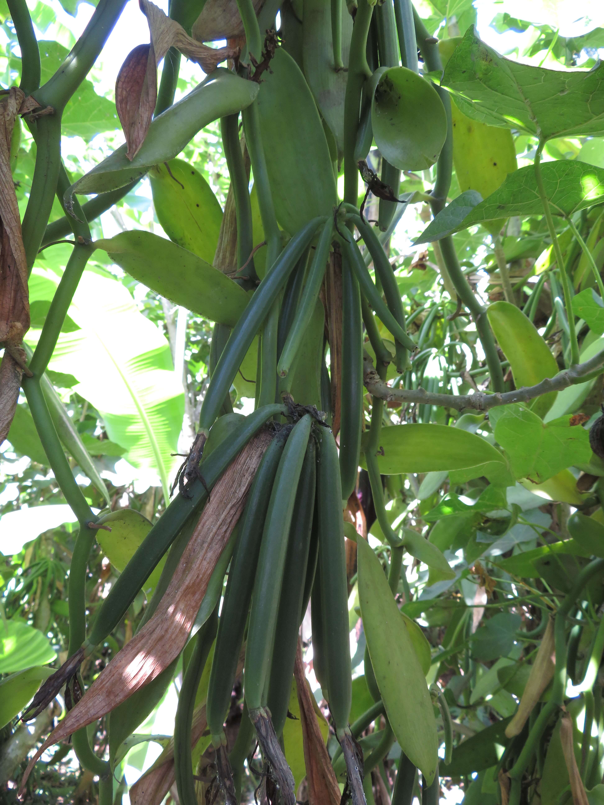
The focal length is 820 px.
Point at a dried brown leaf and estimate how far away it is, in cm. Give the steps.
Position in the image: (171, 605)
Edges: (22, 789), (271, 435)
Span in the image = sqrt((271 - 22)^2 + (789 - 435)^2) = 433 px
Physical span ≈ 19.3 cm
Depth = focal length * physical span / span in the image = 820 * 19.3 / 433 = 36.5 cm
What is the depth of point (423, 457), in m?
0.564
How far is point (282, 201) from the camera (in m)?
0.526
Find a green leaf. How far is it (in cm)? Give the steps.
Position in the image: (396, 667)
Edges: (360, 539), (430, 781)
Span in the image = sqrt((430 - 360)^2 + (781 - 539)^2) = 252 px
Physical span ≈ 13.8 cm
Depth = focal length * physical span / span in the image = 820 * 13.8 / 252 = 44.9 cm
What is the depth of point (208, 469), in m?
0.393
